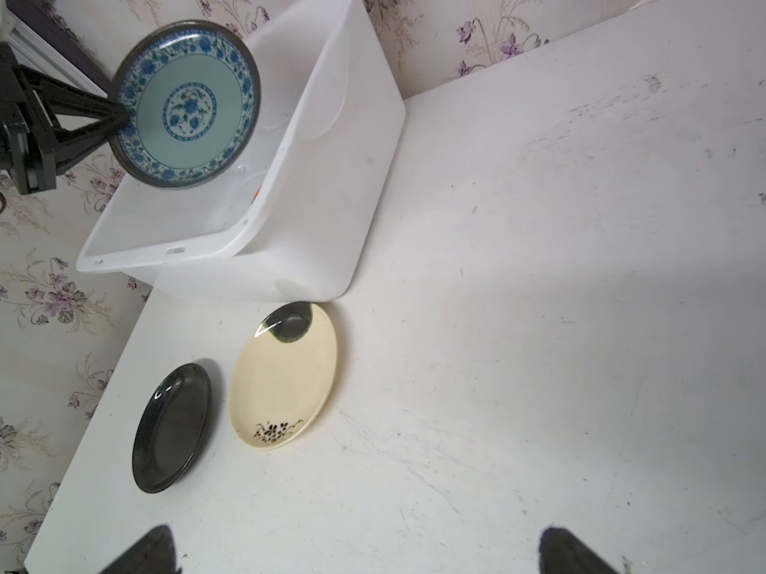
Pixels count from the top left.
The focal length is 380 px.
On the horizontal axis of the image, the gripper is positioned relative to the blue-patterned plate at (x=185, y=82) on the right.
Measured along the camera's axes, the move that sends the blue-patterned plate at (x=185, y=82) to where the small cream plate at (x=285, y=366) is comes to 3 in right, 10 in down and 2 in forward.
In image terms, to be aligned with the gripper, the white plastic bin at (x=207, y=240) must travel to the right.
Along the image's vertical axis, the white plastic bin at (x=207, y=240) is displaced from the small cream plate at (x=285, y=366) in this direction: up.
